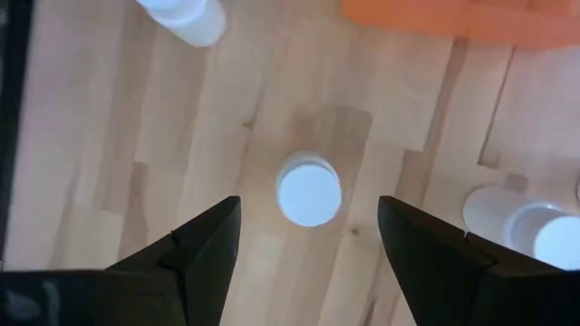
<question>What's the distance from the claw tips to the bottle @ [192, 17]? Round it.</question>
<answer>Looks like 6 in.</answer>
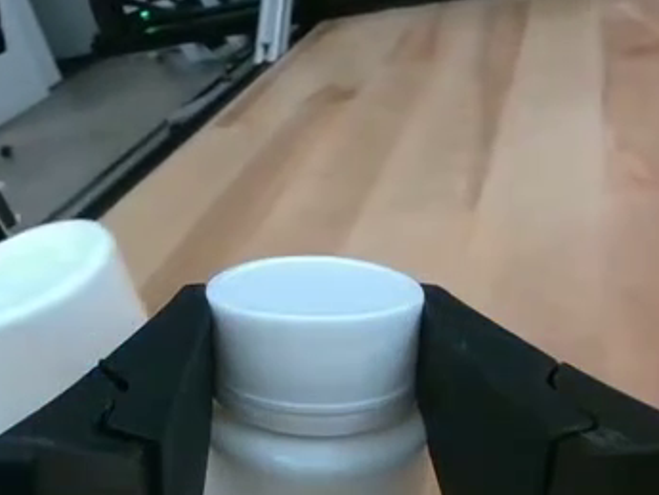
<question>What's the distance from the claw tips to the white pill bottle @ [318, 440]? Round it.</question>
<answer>Looks like 1 in.</answer>
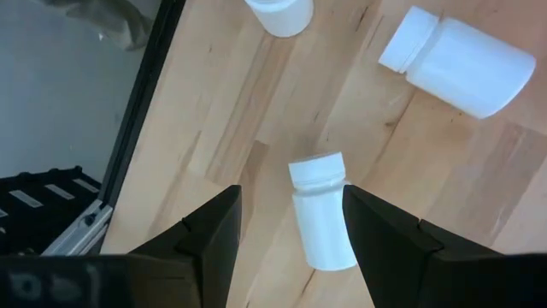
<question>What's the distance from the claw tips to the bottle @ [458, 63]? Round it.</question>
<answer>Looks like 5 in.</answer>
